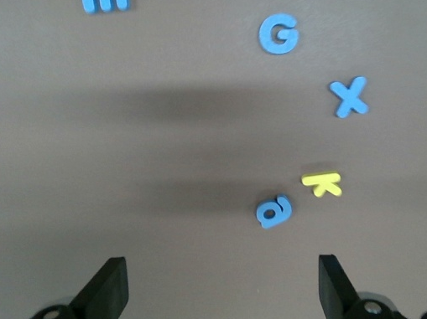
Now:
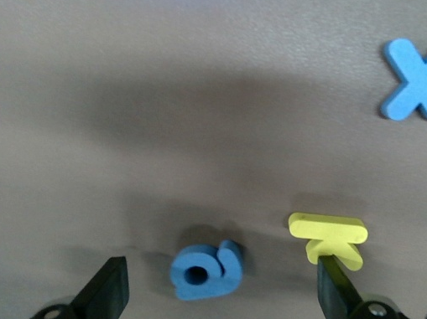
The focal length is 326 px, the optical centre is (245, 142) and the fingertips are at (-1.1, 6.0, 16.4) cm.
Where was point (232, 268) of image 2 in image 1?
[286, 206]
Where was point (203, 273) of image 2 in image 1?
[272, 212]
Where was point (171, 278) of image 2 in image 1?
[257, 218]
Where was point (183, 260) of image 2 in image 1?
[261, 208]
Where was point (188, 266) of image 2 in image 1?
[264, 210]
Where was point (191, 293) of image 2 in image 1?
[269, 223]
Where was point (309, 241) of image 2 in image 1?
[314, 186]
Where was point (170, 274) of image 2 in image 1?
[257, 216]
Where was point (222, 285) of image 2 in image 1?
[283, 216]
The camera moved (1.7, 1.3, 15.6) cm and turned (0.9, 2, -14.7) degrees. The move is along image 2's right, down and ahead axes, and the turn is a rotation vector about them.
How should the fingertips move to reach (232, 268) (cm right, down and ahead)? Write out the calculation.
Match in image 1: (286, 206)
Lens distortion: small
Corrected for the turn = (286, 206) rotated by (-0.9, -2, 14.7) degrees = (257, 218)
Parallax in y = 218 - 268 = -50 px
Pixels from centre = 218 - 142 = 76 px
Depth = (focal length * move down - pixels from centre * move ahead) / parallax = (326 * 1.3 - 76 * 15.6) / (-50) = (423.8 - 1185.6) / (-50) = -761.8 / (-50) = 15.2 cm
Right of the camera = (x - centre x) * depth / focal length = (232 - 245) * 15.2 / 326 = -0.6 cm
Down from the camera = (y - centre y) * depth / focal length = (268 - 142) * 15.2 / 326 = 5.9 cm
From the fingertips = (right, down, depth) - fingertips = (-0.6, 5.9, 15.2) - (-1.1, 6.0, 16.4) = (0.5, -0.1, -1.2) cm
Would closing now pinch that exact spot? yes
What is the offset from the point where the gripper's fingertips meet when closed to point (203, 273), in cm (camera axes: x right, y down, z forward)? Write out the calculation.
Match in image 1: (272, 212)
Lens distortion: small
Corrected for the turn = (272, 212) rotated by (-0.9, -2, 14.7) degrees = (241, 220)
Parallax in y = 220 - 273 = -53 px
Pixels from centre = 220 - 142 = 78 px
Depth = (focal length * move down - pixels from centre * move ahead) / parallax = (326 * 1.3 - 78 * 15.6) / (-53) = (423.8 - 1216.8) / (-53) = -793 / (-53) = 15.0 cm
Right of the camera = (x - centre x) * depth / focal length = (203 - 245) * 15.0 / 326 = -1.9 cm
Down from the camera = (y - centre y) * depth / focal length = (273 - 142) * 15.0 / 326 = 6.0 cm
From the fingertips = (right, down, depth) - fingertips = (-1.9, 6.0, 15.0) - (-1.1, 6.0, 16.4) = (-0.8, 0.0, -1.4) cm
Would closing now pinch that exact spot? yes
